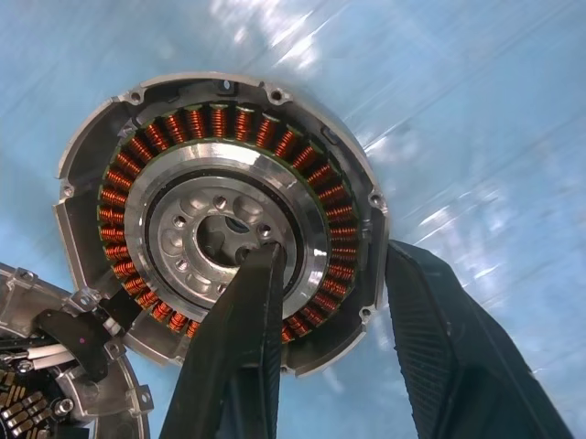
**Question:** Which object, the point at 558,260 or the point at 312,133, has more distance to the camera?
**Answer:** the point at 558,260

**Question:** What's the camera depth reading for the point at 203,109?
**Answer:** roughly 7.9 centimeters

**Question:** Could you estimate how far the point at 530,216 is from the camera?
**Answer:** roughly 12.5 centimeters

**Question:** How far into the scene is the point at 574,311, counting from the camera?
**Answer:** roughly 13.6 centimeters

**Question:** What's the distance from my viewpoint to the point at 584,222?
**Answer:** roughly 12.5 centimeters

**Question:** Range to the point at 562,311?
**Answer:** roughly 13.6 centimeters

